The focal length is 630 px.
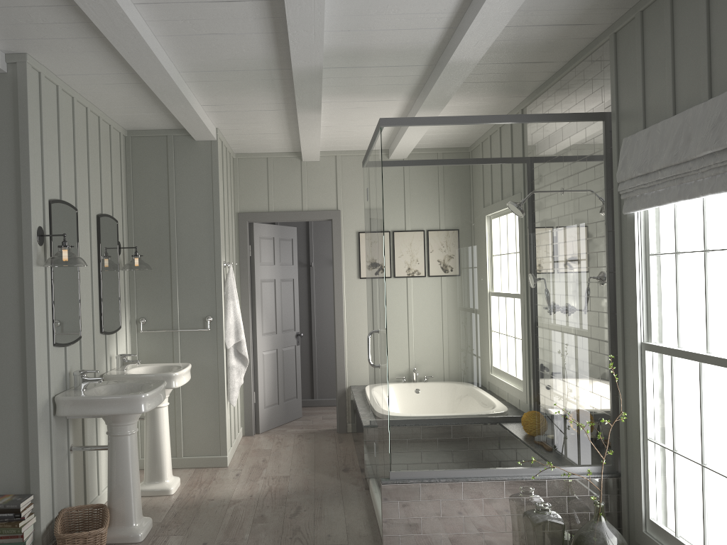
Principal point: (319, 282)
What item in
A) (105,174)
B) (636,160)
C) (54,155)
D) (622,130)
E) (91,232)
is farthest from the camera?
(105,174)

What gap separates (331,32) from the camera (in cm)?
321

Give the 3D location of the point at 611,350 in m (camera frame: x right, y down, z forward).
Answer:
(1.53, 0.36, 3.30)

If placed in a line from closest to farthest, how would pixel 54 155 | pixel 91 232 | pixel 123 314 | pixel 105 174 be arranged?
pixel 54 155 < pixel 91 232 < pixel 105 174 < pixel 123 314

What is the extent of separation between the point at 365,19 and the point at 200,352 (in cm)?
306

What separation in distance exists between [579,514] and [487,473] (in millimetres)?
518

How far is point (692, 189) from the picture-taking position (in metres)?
2.54

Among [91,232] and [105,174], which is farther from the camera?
[105,174]

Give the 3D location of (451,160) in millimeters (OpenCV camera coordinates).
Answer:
(698, -641, 3305)

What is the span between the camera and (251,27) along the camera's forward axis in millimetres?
3105

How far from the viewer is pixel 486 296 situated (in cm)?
331

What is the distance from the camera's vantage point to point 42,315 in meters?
3.50

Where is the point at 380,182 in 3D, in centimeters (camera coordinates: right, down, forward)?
(33, -54, 336)

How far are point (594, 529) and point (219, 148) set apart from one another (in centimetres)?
382

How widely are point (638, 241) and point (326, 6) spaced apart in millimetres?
1860

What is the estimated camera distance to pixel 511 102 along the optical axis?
15.1 ft

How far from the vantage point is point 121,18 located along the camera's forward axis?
274 centimetres

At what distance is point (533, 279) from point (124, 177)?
3.35 meters

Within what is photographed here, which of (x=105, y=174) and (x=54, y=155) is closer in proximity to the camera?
(x=54, y=155)

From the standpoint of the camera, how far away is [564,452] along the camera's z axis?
3.32 m

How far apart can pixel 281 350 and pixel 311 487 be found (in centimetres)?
217

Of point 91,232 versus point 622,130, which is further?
point 91,232

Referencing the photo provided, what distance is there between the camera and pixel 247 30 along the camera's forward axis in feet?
10.3
